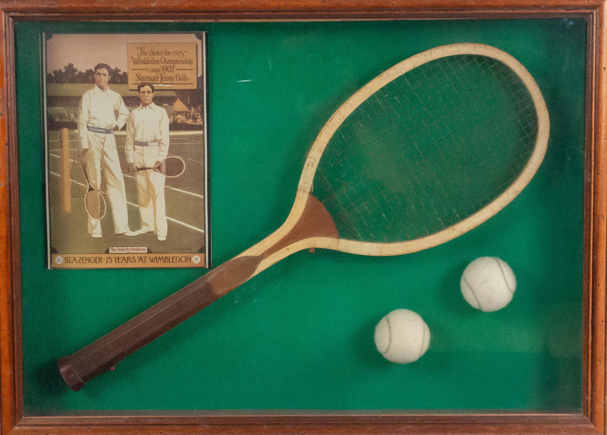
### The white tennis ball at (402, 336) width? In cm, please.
Roughly 6.7 cm

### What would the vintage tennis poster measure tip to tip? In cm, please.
Roughly 28.0 cm

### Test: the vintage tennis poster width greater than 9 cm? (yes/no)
Yes

